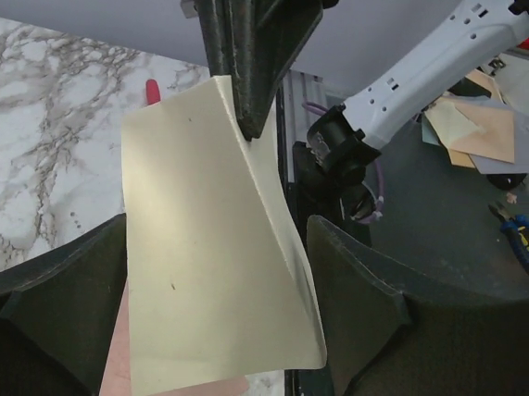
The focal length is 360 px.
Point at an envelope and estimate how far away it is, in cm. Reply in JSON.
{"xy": [223, 301], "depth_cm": 12.2}
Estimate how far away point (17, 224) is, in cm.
42.7
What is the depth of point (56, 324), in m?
0.085
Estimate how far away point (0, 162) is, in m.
0.471
